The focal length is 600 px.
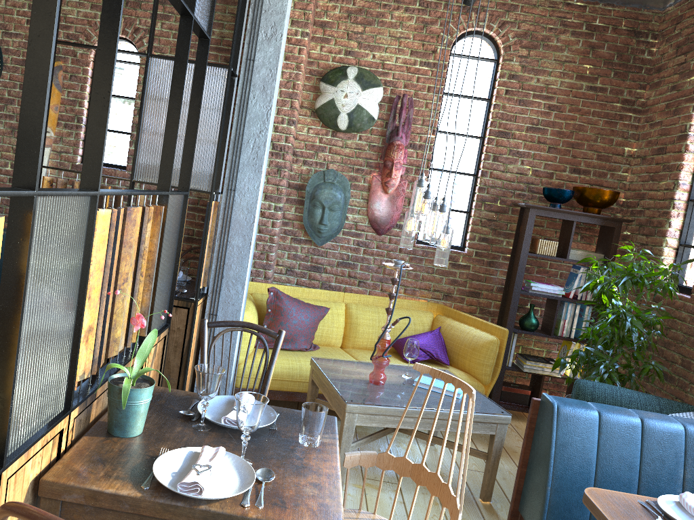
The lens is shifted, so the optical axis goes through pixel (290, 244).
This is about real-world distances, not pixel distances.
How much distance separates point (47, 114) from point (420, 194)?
2061mm

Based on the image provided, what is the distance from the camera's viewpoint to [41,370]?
56.0 inches

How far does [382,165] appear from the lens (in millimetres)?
4808

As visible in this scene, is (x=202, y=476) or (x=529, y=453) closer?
(x=202, y=476)

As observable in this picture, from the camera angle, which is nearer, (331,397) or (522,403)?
(331,397)

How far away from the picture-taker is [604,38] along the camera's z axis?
184 inches

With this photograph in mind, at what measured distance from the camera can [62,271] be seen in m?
1.45

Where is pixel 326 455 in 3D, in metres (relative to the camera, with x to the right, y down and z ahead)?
(0.11, 0.64, 1.82)

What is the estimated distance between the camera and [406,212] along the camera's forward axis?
11.4 ft

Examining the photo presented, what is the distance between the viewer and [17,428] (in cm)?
135

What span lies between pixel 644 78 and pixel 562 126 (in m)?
0.72

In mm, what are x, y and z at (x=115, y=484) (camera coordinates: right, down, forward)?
(-430, 593, 1474)

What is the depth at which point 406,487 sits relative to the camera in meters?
3.26

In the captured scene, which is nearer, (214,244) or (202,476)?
(202,476)

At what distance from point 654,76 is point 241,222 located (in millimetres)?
3500

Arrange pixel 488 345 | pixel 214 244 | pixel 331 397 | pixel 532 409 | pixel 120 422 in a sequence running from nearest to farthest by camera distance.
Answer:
1. pixel 120 422
2. pixel 532 409
3. pixel 331 397
4. pixel 214 244
5. pixel 488 345

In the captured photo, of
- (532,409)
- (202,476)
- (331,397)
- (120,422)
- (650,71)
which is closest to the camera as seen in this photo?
(202,476)

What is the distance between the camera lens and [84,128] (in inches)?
198

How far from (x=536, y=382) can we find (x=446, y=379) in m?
3.18

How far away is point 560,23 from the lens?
4699mm

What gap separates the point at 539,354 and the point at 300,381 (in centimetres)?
222

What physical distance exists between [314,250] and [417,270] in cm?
86

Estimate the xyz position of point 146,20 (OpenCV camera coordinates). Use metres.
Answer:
(-1.18, -1.83, 4.86)
